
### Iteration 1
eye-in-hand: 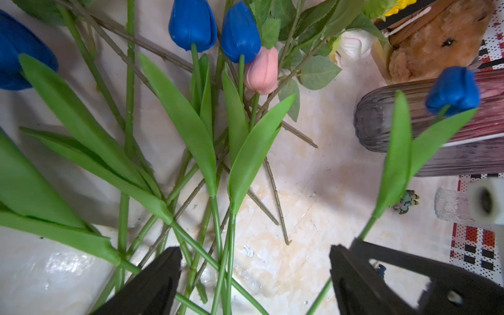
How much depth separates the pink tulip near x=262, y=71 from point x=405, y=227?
~23.0 centimetres
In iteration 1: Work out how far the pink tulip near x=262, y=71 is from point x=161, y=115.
~10.1 centimetres
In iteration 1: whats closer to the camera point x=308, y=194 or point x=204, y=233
point x=204, y=233

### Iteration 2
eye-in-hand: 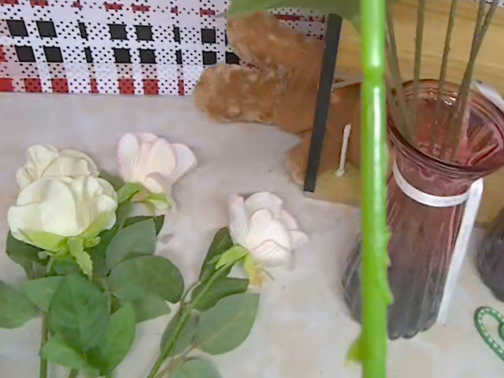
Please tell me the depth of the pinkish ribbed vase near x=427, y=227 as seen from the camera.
~35.1 centimetres
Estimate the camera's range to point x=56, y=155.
~52.6 centimetres
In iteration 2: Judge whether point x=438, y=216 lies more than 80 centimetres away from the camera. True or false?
false
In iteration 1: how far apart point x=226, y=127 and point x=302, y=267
~21.0 centimetres

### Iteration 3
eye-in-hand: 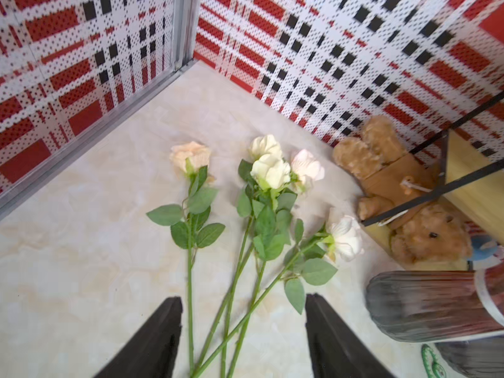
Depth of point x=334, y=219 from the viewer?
~41.5 centimetres
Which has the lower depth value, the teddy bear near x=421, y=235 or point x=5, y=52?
point x=5, y=52
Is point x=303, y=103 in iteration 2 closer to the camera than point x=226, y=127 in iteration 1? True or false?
false
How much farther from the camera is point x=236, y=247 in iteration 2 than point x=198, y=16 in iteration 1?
34.9 centimetres
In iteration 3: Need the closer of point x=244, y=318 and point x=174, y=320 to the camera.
point x=174, y=320
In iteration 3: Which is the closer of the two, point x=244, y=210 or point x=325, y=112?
point x=244, y=210
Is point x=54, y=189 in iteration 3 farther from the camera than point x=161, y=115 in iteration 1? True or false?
true
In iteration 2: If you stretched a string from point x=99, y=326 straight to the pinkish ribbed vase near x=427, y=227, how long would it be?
~27.8 centimetres
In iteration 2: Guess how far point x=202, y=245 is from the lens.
~52.4 centimetres
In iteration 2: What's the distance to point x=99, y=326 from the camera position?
~44.0 centimetres
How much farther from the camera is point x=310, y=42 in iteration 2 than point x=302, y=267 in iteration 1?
32.3 centimetres
